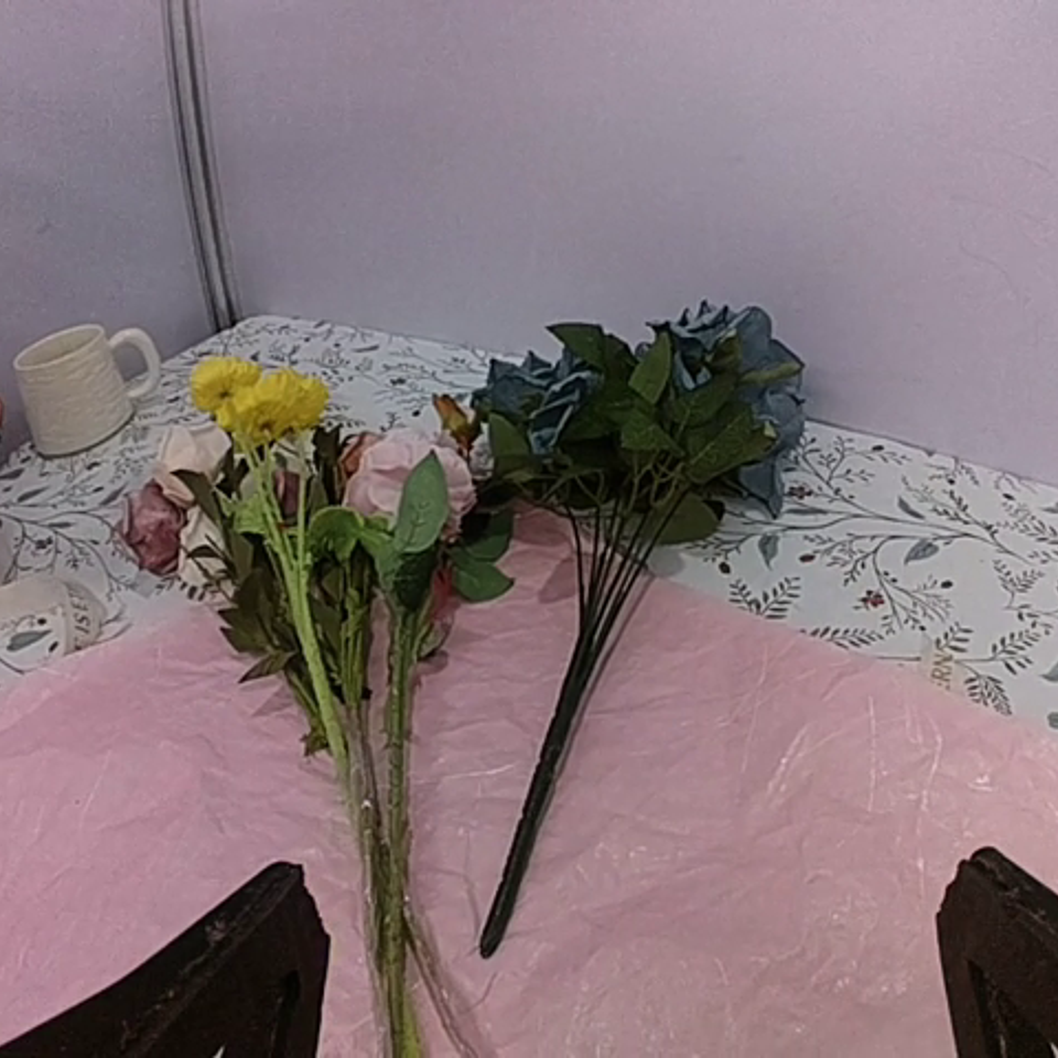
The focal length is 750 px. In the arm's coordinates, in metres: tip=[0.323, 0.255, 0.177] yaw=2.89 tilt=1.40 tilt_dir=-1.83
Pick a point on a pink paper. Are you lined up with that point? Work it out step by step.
Pink paper: at (774, 803)
Going straight down, the gripper lands: below the picture
Gap right in the picture ≈ 0.059 m
Gap up in the picture ≈ 0.121 m
Picture right, in the arm's axes = (cos(yaw), sin(yaw)) = (cos(2.89), sin(2.89)) = (-0.969, 0.249)
Picture up, in the arm's axes = (-sin(yaw), cos(yaw)) = (-0.249, -0.969)
Move = gap right × picture right + gap up × picture up = 0.059 × (-0.969, 0.249) + 0.121 × (-0.249, -0.969) = (-0.087, -0.103) m
New position = tip + move = (0.323, 0.255) + (-0.087, -0.103) = (0.236, 0.152) m
Length of the move = √((-0.087)² + (-0.103)²) = 0.135 m
Lined up (within 0.02 m)? 0.135 ≥ 0.02, so no
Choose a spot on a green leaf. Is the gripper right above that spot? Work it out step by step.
Green leaf: at (422, 519)
Going straight down, the gripper lands: below the picture
Gap right in the picture ≈ -0.099 m
Gap up in the picture ≈ 0.251 m
Picture right, in the arm's axes = (cos(yaw), sin(yaw)) = (cos(2.89), sin(2.89)) = (-0.969, 0.249)
Picture up, in the arm's axes = (-sin(yaw), cos(yaw)) = (-0.249, -0.969)
Move = gap right × picture right + gap up × picture up = -0.099 × (-0.969, 0.249) + 0.251 × (-0.249, -0.969) = (0.033, -0.268) m
New position = tip + move = (0.323, 0.255) + (0.033, -0.268) = (0.356, -0.013) m
Length of the move = √(0.033² + (-0.268)²) = 0.270 m
Lined up (within 0.02 m)? 0.270 ≥ 0.02, so no
